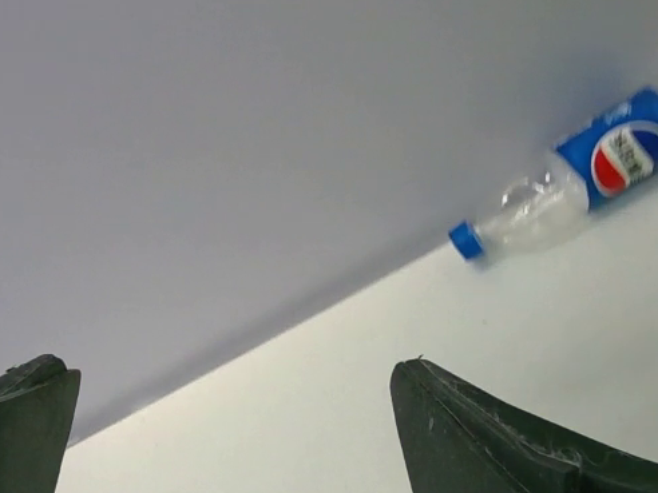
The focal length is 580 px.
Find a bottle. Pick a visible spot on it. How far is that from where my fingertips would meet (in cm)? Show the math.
Where the fingertips would meet: pixel (232, 368), depth ≈ 14.9 cm
Bottle: pixel (643, 131), depth ≈ 39.8 cm
Forward = object depth - fingertip depth = 39.8 - 14.9 = 24.9 cm
Right of the fingertips ≈ 28.0 cm
Down from the fingertips ≈ -13.3 cm
Total distance = √(forward² + right² + down²) = √(24.9² + 28.0² + (-13.3)²) = 39.8 cm
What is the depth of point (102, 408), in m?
0.666
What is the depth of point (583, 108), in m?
0.444
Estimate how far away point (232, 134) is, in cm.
43.2
